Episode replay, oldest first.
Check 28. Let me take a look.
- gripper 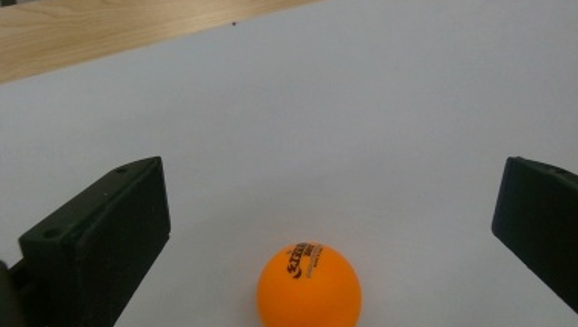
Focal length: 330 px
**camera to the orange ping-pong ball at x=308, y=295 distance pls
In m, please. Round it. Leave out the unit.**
0.11

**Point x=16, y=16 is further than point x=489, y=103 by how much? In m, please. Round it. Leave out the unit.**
0.04

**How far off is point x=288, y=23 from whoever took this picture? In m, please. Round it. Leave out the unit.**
0.24

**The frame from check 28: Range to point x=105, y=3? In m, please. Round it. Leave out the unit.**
0.26

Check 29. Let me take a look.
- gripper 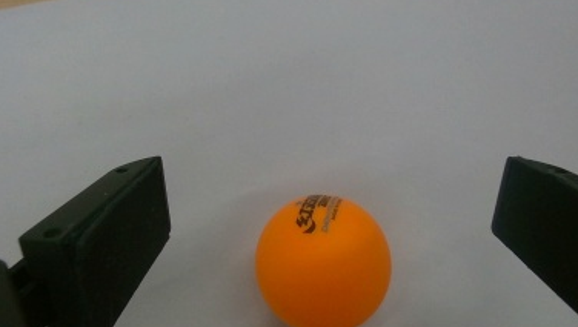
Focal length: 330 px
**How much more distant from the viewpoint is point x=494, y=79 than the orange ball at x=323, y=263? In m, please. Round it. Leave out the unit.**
0.09

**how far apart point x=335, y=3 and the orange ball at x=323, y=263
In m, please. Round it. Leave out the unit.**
0.16

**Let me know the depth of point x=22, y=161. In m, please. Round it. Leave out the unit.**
0.13

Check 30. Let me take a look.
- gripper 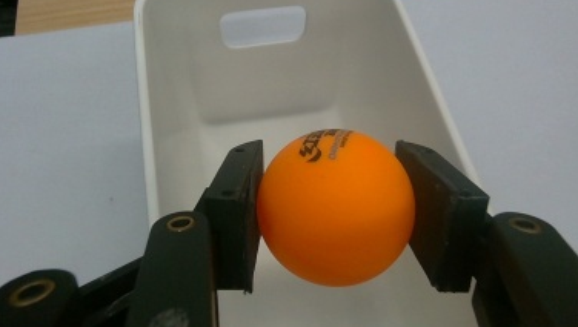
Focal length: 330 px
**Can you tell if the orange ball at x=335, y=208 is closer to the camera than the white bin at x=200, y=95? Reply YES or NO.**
YES

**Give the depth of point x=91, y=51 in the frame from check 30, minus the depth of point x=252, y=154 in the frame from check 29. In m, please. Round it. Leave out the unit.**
0.09

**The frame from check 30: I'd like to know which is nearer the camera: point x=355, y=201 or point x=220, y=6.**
point x=355, y=201

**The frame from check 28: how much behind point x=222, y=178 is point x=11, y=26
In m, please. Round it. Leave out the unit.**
0.07

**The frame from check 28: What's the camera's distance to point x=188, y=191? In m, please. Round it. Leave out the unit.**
0.17

